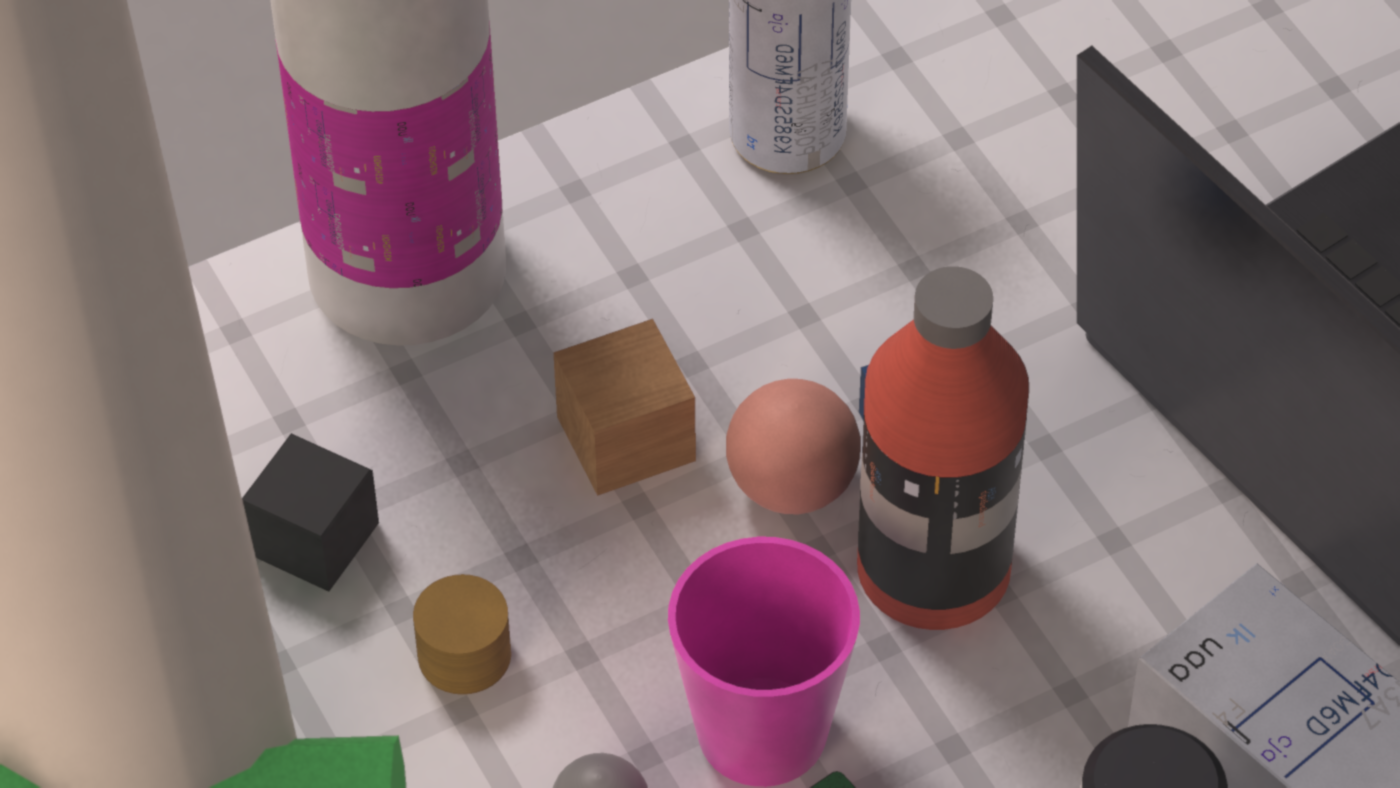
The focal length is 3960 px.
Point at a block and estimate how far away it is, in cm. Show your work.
Position in the image: (311, 511)
Endpoints: (252, 485), (367, 538)
Size in pixels = sqrt((367 - 252)^2 + (538 - 485)^2) = 127 px
Physical size: about 5.6 cm
Distance from the camera = focal length * physical size / size in pixels = 3960 * 5.6 / 127 = 174.6 cm
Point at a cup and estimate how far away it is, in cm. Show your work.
Position in the image: (763, 643)
Endpoints: (718, 771), (786, 539)
Size in pixels = sqrt((786 - 718)^2 + (771 - 539)^2) = 242 px
Physical size: about 10.0 cm
Distance from the camera = focal length * physical size / size in pixels = 3960 * 10.0 / 242 = 163.6 cm
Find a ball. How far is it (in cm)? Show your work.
Position in the image: (793, 446)
Endpoints: (726, 446), (860, 446)
Size in pixels = 860 - 726 = 134 px
Physical size: about 5.6 cm
Distance from the camera = focal length * physical size / size in pixels = 3960 * 5.6 / 134 = 165.5 cm
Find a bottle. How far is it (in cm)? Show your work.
Position in the image: (942, 458)
Endpoints: (863, 440), (1022, 455)
Size in pixels = sqrt((1022 - 863)^2 + (455 - 440)^2) = 160 px
Physical size: about 6.3 cm
Distance from the camera = focal length * physical size / size in pixels = 3960 * 6.3 / 160 = 155.9 cm
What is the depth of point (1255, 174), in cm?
178.1
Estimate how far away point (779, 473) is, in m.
1.63
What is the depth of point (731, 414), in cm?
170.2
